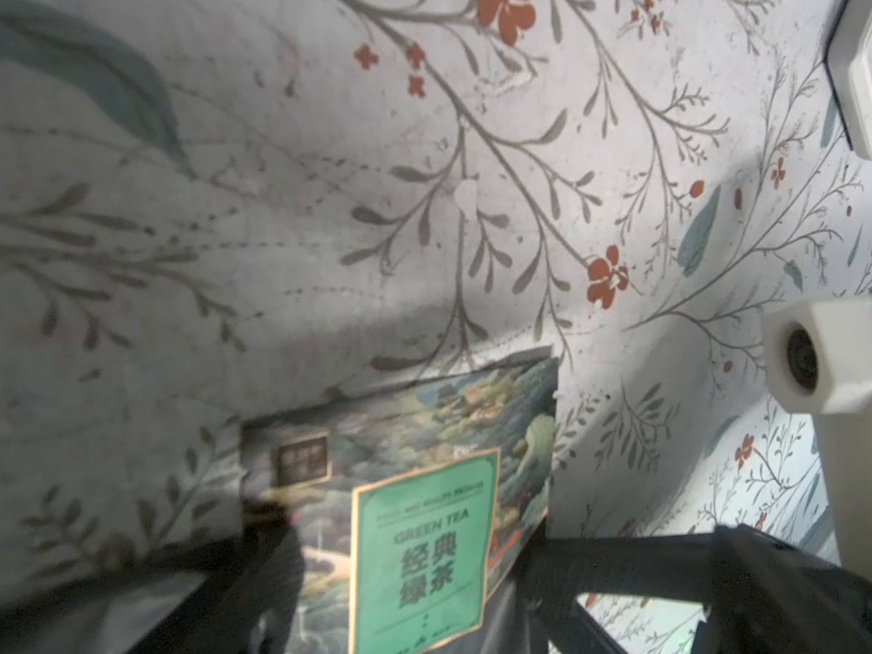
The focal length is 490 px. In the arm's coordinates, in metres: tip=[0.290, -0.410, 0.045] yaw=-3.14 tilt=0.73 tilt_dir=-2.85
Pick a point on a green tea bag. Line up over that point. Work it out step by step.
Green tea bag: pixel (422, 564)
Spot straight below the gripper: (424, 480)
Gap right in the picture ≈ -0.001 m
Gap up in the picture ≈ -0.022 m
Picture right, in the arm's axes = (cos(yaw), sin(yaw)) = (cos(-3.14), sin(-3.14)) = (-1.000, -0.002)
Picture up, in the arm's axes = (-sin(yaw), cos(yaw)) = (0.002, -1.000)
Move = gap right * picture right + gap up * picture up = -0.001 * (-1.000, -0.002) + (-0.022) * (0.002, -1.000) = (0.001, 0.022) m
Goal = tip + move = (0.290, -0.410) + (0.001, 0.022) = (0.291, -0.388) m
Length of the move = sqrt(0.001^2 + 0.022^2) = 0.022 m
Lined up to begin with (within 0.02 m)? 0.022 >= 0.02, so no
